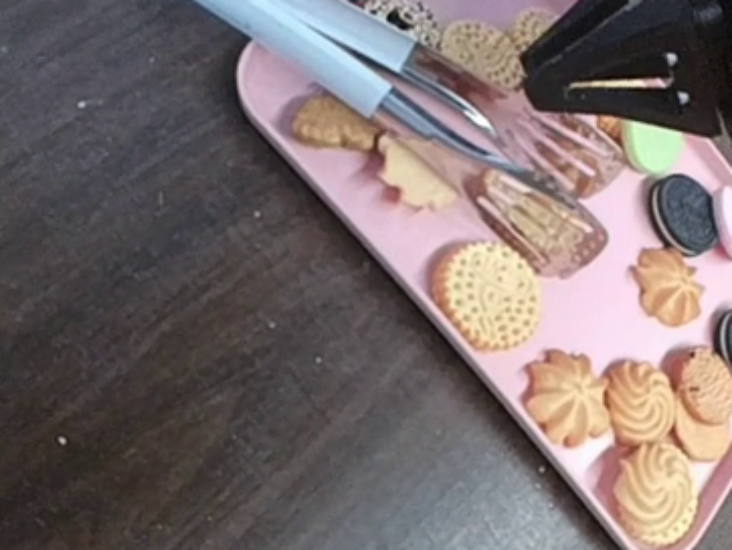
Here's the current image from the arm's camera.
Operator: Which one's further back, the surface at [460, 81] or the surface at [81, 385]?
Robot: The surface at [460, 81]
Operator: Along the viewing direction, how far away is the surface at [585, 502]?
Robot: 0.270 metres
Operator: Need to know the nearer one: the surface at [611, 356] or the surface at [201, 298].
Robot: The surface at [201, 298]
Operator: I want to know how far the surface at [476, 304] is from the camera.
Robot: 0.278 metres
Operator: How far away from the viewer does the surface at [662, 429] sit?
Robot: 0.292 metres
